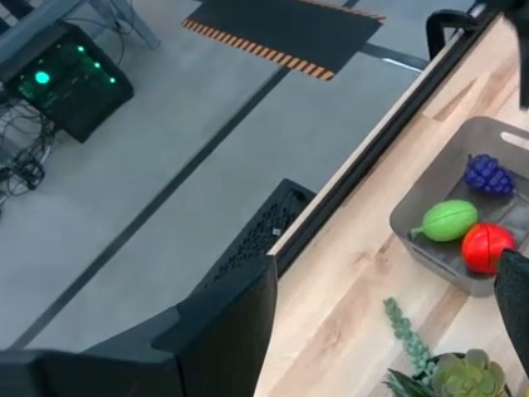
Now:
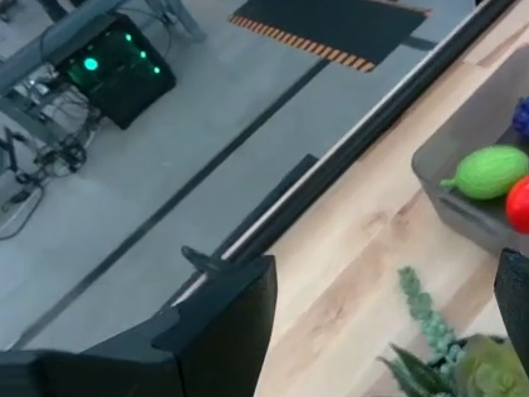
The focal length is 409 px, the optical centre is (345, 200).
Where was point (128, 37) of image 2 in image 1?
[81, 48]
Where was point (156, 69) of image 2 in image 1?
[112, 80]
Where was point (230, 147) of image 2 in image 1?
[197, 158]
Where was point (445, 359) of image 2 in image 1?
[424, 373]
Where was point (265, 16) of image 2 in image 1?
[221, 22]
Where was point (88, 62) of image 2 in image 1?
[39, 75]
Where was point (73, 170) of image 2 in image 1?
[31, 187]
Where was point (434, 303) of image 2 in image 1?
[412, 326]
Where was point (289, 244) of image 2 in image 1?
[293, 278]
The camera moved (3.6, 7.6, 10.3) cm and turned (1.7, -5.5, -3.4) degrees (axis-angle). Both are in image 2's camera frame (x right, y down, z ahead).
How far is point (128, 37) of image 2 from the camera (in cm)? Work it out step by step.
Same point in image 1: (81, 48)
Lens distortion: small
Without the rotation = (81, 48) rotated by (-1.7, 5.5, 3.4) degrees = (144, 56)
Shift in y = 56 - 37 = 19 px
Pixels from centre = 56 - 200 = -144 px
Depth = (focal length * move down - pixels from centre * move ahead) / shift = (409 * 7.6 - (-144) * 10.3) / 19 = (3108.4 - (-1483.2)) / 19 = 4591.6 / 19 = 241.7 cm
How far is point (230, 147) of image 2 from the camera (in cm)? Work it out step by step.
Same point in image 1: (197, 158)
Lens distortion: small
Without the rotation = (197, 158) rotated by (-1.7, 5.5, 3.4) degrees = (243, 164)
Shift in y = 164 - 147 = 17 px
Pixels from centre = 164 - 200 = -36 px
Depth = (focal length * move down - pixels from centre * move ahead) / shift = (409 * 7.6 - (-36) * 10.3) / 17 = (3108.4 - (-370.8)) / 17 = 3479.2 / 17 = 204.7 cm
